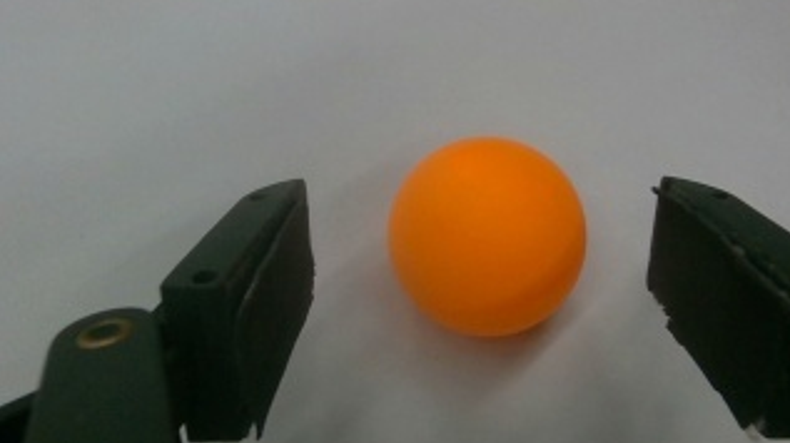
For a 7.2 centimetres opening, is the orange ball at (489, 235) narrow enough?

yes

Guess how far the orange ball at (489, 235) is from the lens. Say it as you would aloud.

ten centimetres

